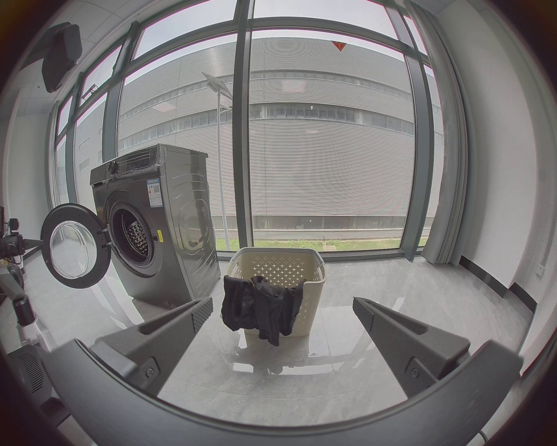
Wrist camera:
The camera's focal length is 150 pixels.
The 3D distance between the spot at pixel [247, 160] and the spot at pixel [243, 175] comes to 0.139 m.
From the viewpoint of this photo, the spot at pixel [243, 175] is 0.949 m away.
Seen from the camera, of the spot at pixel [253, 353] and the spot at pixel [247, 160] the further one is the spot at pixel [247, 160].
The camera sees the spot at pixel [224, 151] at a depth of 1.009 m.
